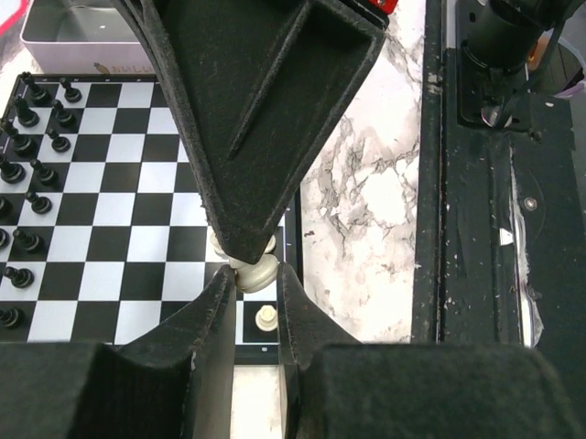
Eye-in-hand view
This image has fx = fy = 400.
What's the z-distance of pixel (x=350, y=165) from the camera? Give it in cm. Round it. Tell me briefly.

About 38cm.

Estimate the camera's range to pixel (x=521, y=176). Give it in cm. Round it. Tell me briefly.

Roughly 38cm from the viewpoint.

What distance is pixel (x=486, y=153) from the camera at? Give it in cm. Round it. Tell me briefly.

Looks like 39cm.

Range to pixel (x=276, y=162)? Give it in cm. Round it. Tell me briefly.

12cm or so.

camera to pixel (x=219, y=371) distance pls
Give it in cm. Round it. Tell me briefly.

About 8cm.

80cm — is pixel (x=405, y=259) closer than that to the camera? (yes/no)

yes

